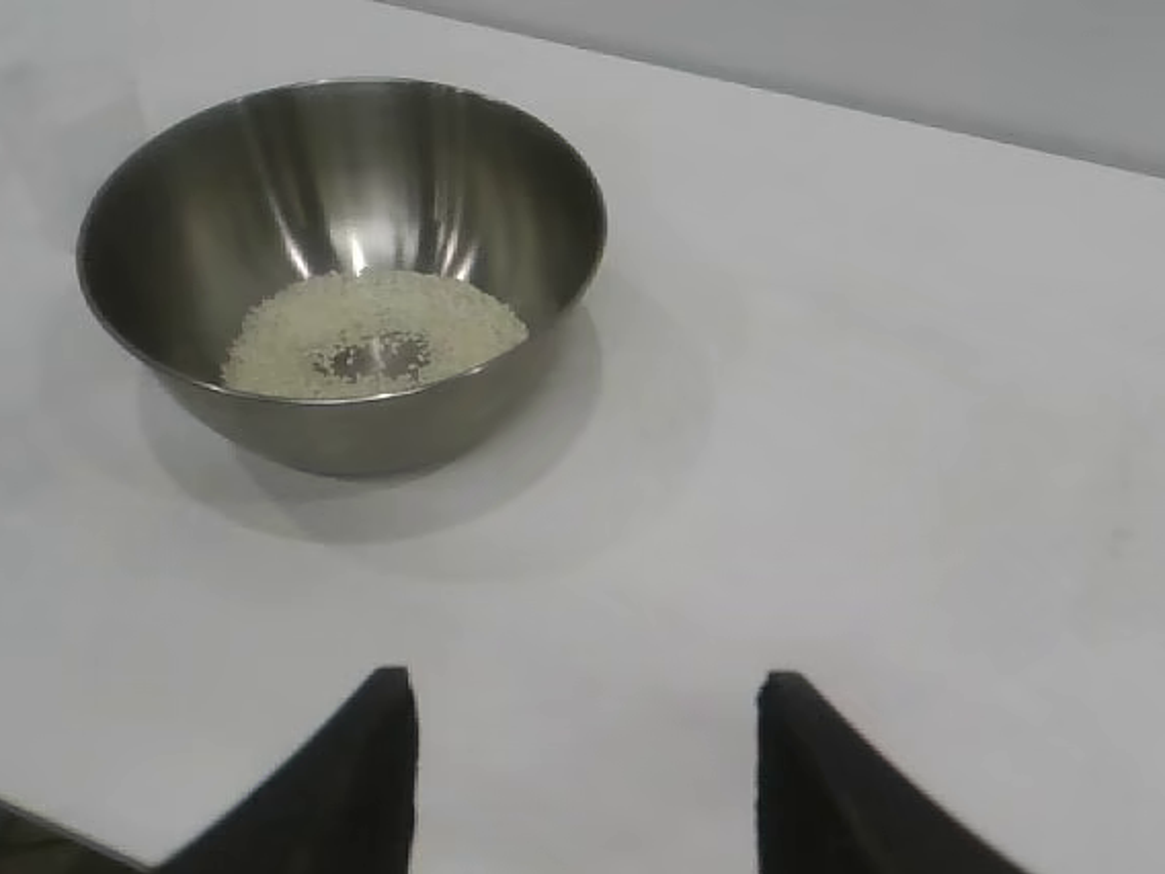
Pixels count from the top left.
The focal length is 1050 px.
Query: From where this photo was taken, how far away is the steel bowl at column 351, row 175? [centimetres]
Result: 53.5
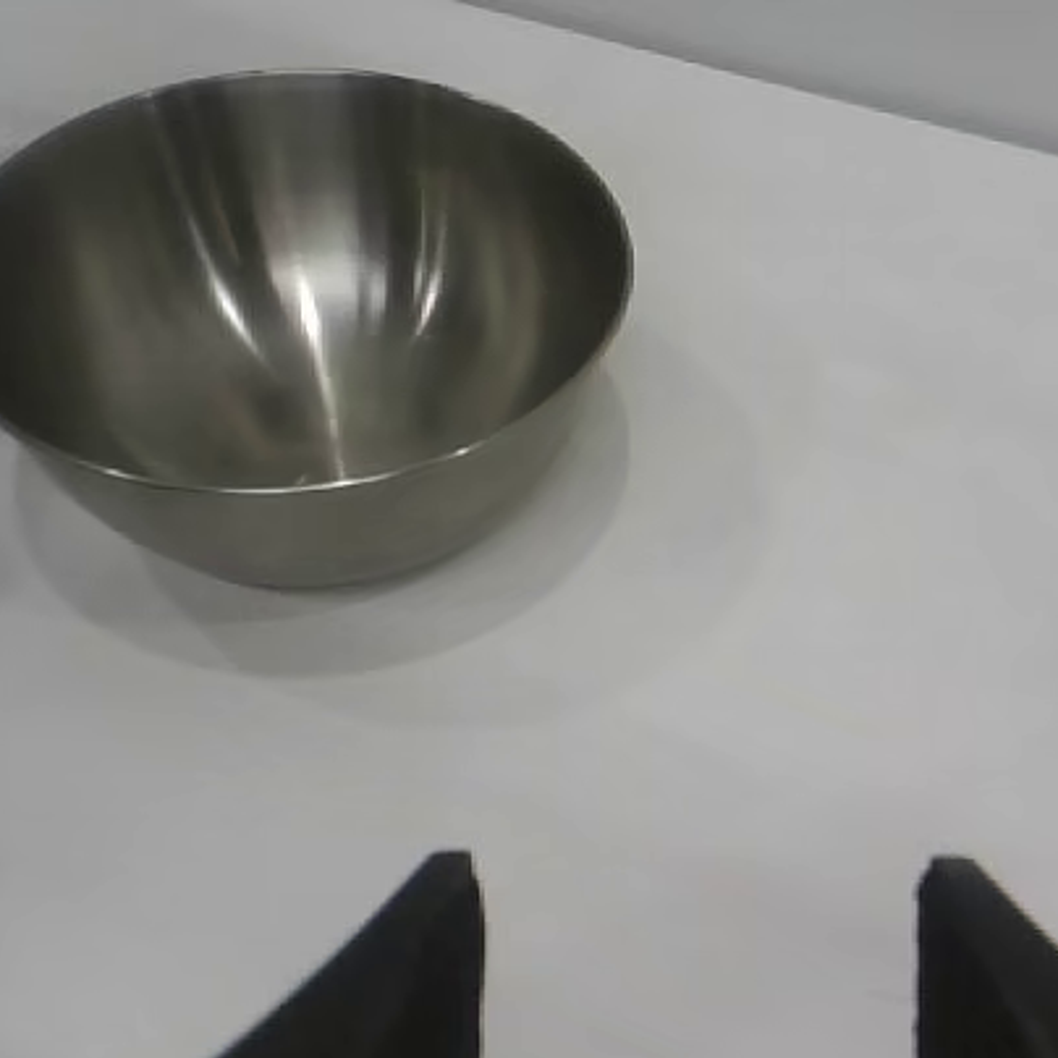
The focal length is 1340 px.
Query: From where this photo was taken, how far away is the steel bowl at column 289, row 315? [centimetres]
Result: 53.1
